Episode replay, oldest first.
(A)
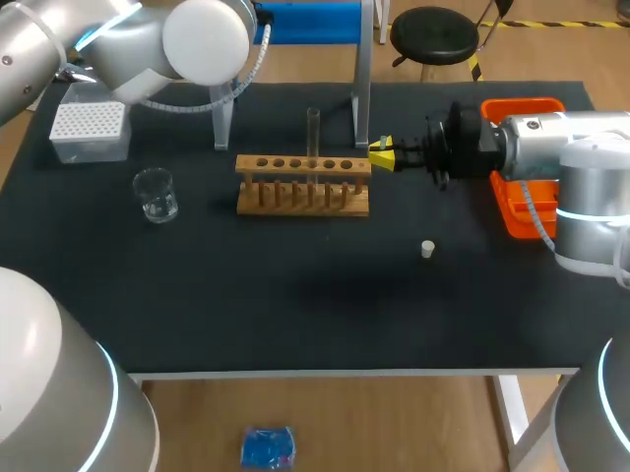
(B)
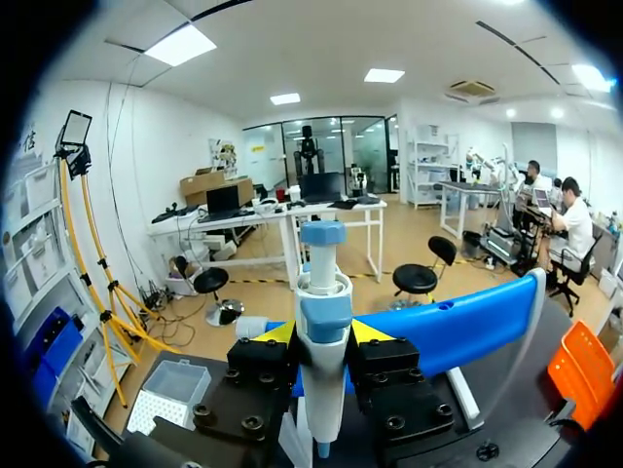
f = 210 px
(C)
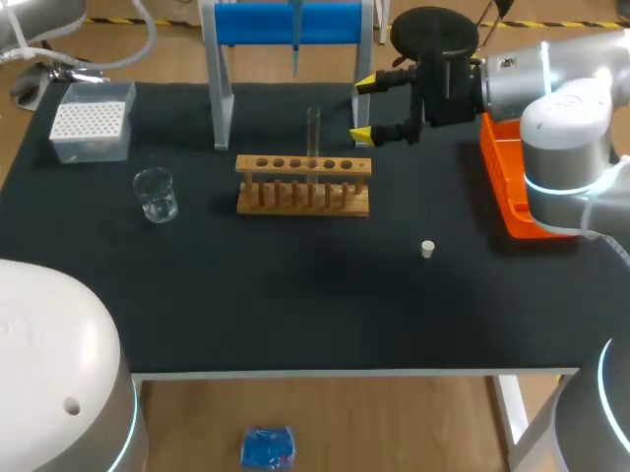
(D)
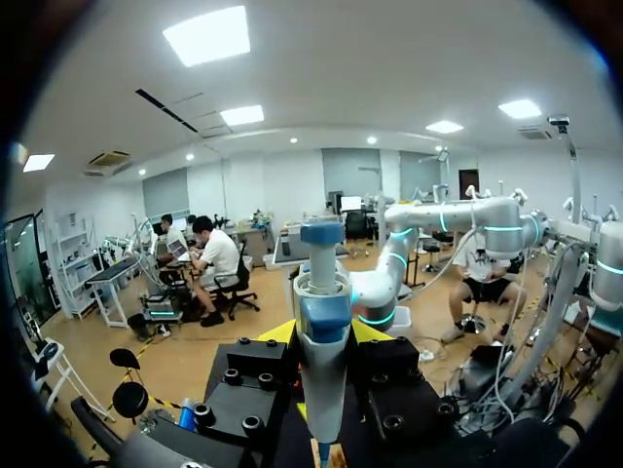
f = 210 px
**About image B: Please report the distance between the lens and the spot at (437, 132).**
around 3.48 m

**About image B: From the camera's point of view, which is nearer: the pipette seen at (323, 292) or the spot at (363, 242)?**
the pipette seen at (323, 292)

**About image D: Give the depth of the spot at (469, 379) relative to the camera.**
around 0.77 m

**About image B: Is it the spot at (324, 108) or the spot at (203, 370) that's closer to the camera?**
the spot at (203, 370)

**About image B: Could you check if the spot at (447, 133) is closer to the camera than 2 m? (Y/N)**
N

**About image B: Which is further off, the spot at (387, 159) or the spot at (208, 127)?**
the spot at (387, 159)

